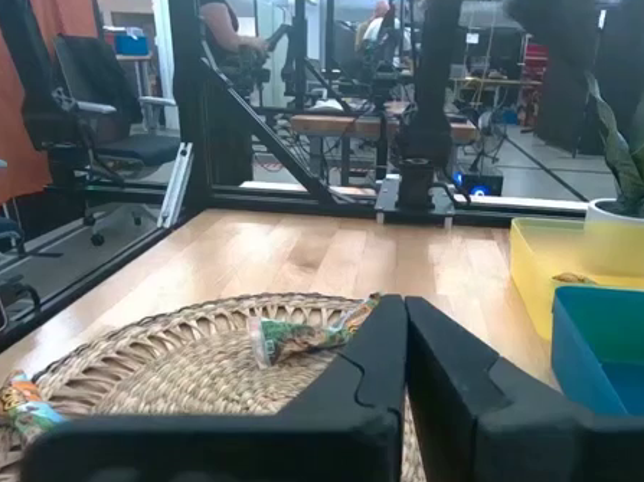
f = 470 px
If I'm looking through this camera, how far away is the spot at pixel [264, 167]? 869 millimetres
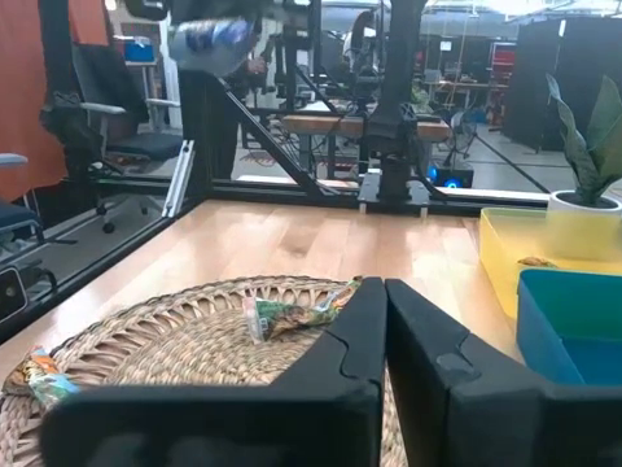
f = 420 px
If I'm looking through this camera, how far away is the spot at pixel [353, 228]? 673 millimetres
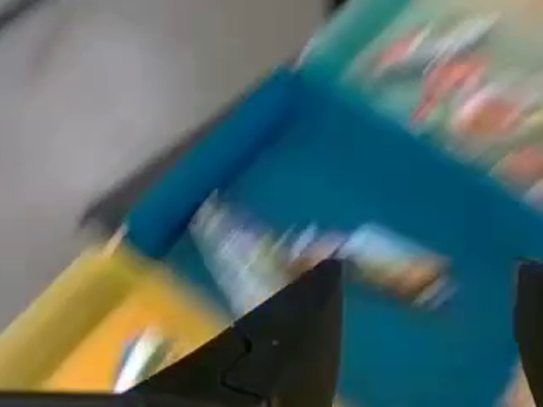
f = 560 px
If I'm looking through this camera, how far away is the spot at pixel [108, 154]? 1471 millimetres
